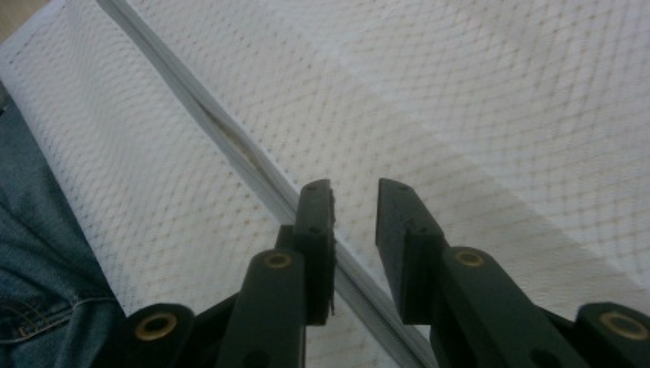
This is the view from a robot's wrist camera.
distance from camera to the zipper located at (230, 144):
7.4 in.
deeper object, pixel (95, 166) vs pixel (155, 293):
Pixel (95, 166).
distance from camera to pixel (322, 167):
6.9 in.
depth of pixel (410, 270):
3.0 in.
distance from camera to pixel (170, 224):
6.9 in.
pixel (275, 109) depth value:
7.5 in.
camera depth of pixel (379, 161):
6.8 in.
